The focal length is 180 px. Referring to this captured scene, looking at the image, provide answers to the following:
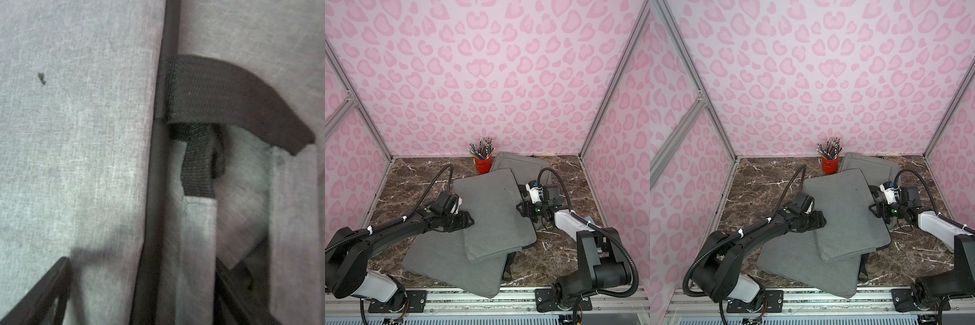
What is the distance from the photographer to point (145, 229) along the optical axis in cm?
8.3

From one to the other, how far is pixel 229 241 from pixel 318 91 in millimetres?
78

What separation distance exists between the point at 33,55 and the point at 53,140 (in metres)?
0.063

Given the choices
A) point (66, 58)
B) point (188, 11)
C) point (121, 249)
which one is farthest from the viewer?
point (188, 11)

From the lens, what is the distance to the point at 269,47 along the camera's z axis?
108 millimetres

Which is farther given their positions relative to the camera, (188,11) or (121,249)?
(188,11)

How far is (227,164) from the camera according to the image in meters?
0.100

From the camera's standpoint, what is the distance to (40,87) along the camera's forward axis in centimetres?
10.6

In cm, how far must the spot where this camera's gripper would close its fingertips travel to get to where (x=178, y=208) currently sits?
3.6

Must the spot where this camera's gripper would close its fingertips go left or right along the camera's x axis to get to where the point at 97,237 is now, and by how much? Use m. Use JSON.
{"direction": "left", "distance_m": 0.017}

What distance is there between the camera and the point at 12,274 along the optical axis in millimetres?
90

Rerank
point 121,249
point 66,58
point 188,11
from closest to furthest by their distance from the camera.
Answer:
point 121,249 < point 66,58 < point 188,11

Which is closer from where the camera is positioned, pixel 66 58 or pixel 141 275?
pixel 141 275

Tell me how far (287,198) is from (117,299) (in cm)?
8.5

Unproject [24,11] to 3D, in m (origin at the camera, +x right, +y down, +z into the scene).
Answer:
(-0.105, -0.107, 0.124)

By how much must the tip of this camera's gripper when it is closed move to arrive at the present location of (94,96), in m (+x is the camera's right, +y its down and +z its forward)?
(-0.024, -0.085, 0.001)

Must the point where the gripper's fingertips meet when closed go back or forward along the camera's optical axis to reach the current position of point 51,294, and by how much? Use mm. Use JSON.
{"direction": "back", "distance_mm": 26}

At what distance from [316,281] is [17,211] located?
0.146m

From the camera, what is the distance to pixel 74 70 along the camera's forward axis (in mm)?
102

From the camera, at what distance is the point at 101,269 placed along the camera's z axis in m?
0.081

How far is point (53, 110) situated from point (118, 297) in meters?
0.100

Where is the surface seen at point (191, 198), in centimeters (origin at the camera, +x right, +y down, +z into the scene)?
(1.3, 1.5, 8.7)

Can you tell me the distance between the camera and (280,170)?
8.8 cm

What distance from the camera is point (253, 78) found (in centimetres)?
8.9

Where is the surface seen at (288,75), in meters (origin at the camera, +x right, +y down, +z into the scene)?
(0.062, -0.041, 0.102)

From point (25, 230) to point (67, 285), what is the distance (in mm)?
38
